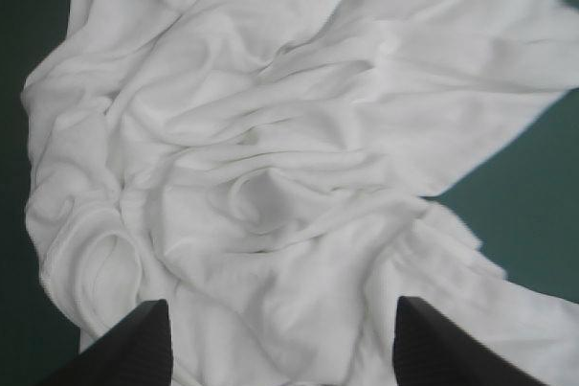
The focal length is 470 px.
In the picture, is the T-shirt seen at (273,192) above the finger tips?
yes
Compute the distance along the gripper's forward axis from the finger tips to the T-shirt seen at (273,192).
6.4 inches
